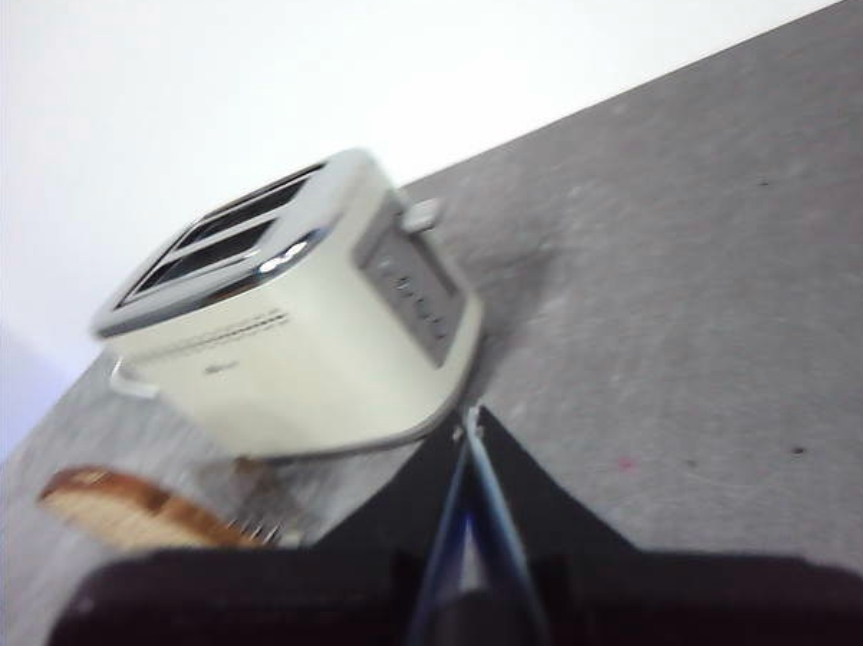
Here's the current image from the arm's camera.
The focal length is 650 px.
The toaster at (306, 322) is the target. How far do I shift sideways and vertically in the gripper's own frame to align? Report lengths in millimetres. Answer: left: 101, down: 85
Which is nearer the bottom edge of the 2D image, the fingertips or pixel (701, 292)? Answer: the fingertips
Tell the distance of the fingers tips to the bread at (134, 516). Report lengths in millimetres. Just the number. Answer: 343
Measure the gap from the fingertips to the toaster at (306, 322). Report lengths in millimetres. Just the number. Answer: 294
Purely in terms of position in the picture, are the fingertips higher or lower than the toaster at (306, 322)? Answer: lower
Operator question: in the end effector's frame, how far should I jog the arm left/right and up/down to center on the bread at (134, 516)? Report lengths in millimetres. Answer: left: 199, down: 187
